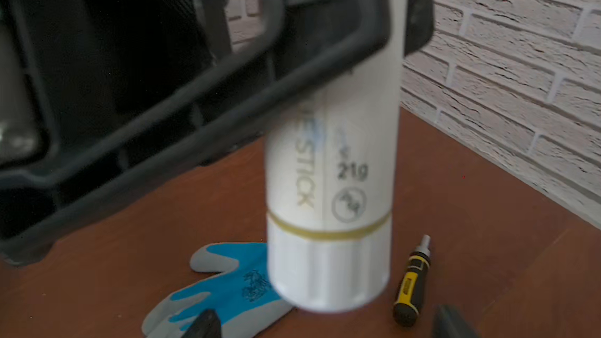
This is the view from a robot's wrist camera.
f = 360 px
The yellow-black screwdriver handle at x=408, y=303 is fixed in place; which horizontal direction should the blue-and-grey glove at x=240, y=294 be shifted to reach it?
right
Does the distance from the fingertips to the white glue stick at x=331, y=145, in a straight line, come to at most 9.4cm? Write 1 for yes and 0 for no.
1
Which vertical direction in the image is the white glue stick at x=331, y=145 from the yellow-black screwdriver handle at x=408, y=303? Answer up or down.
up
